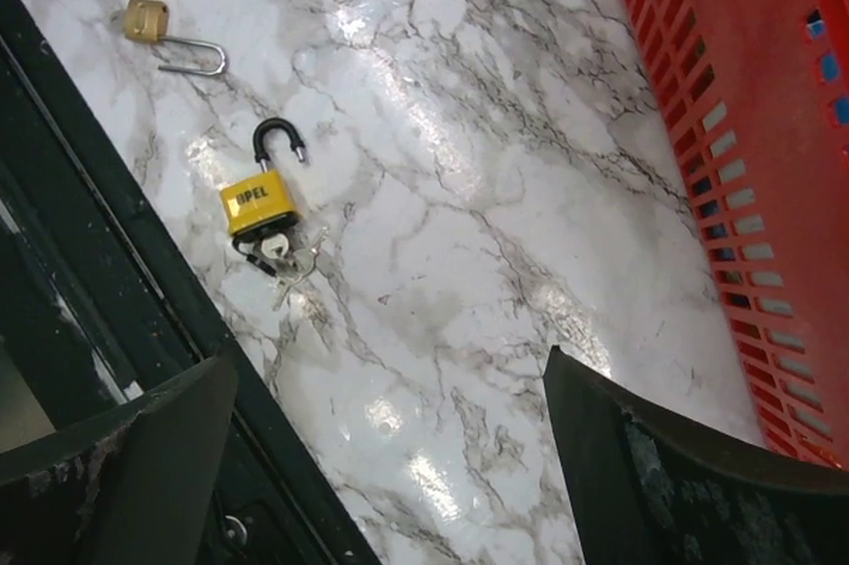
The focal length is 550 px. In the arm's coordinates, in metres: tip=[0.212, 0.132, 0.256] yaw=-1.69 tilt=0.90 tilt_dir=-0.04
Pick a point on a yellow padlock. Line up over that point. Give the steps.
Yellow padlock: at (260, 201)
Spot straight below the gripper: (436, 330)
Gap right in the picture ≈ -0.118 m
Gap up in the picture ≈ 0.091 m
Picture right, in the arm's axes = (cos(yaw), sin(yaw)) = (cos(-1.69), sin(-1.69)) = (-0.119, -0.993)
Picture up, in the arm's axes = (-sin(yaw), cos(yaw)) = (0.993, -0.119)
Move = gap right × picture right + gap up × picture up = -0.118 × (-0.119, -0.993) + 0.091 × (0.993, -0.119) = (0.104, 0.106) m
Goal = tip + move = (0.212, 0.132) + (0.104, 0.106) = (0.316, 0.238) m
Length of the move = √(0.104² + 0.106²) = 0.148 m
Already lined up (within 0.02 m)? 0.148 ≥ 0.02, so no
